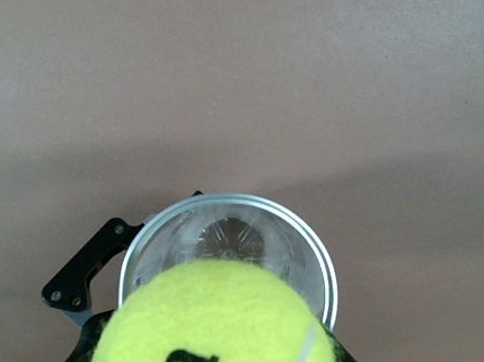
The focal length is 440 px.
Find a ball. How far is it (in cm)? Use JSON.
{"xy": [214, 355], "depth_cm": 9.7}
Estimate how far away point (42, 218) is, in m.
0.36
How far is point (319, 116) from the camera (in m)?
0.34
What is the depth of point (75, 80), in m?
0.34
